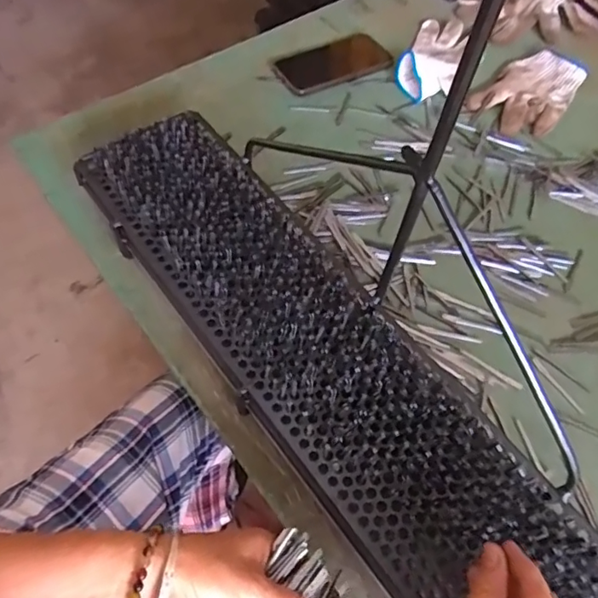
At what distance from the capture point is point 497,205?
0.630 meters

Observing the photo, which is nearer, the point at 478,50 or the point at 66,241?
the point at 478,50

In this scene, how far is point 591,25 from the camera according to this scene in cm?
83.9

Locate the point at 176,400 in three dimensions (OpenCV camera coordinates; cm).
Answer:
(-13.6, 11.3, 58.3)

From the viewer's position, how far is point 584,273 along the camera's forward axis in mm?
589

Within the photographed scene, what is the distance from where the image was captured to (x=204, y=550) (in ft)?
1.011

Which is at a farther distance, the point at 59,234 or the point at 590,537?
the point at 59,234

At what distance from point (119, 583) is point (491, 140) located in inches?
25.37

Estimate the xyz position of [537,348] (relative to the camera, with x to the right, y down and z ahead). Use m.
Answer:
(0.243, 0.051, 0.532)

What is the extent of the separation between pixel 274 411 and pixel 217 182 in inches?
9.20

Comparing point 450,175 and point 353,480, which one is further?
point 450,175

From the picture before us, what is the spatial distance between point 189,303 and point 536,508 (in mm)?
318

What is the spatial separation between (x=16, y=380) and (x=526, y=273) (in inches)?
40.69

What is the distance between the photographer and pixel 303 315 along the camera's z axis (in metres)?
0.443

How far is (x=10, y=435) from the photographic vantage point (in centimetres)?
107.4

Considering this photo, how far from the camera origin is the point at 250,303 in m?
0.452

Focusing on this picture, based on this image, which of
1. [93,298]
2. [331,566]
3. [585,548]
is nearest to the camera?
[585,548]

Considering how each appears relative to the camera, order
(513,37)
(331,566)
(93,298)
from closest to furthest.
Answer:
(331,566), (513,37), (93,298)

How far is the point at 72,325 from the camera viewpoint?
1185 mm

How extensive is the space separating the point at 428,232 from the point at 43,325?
94.7 centimetres

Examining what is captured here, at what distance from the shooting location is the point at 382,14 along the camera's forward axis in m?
0.826

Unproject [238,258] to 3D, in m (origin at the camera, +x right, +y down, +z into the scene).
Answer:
(-0.054, -0.036, 0.472)

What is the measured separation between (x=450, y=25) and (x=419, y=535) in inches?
28.85
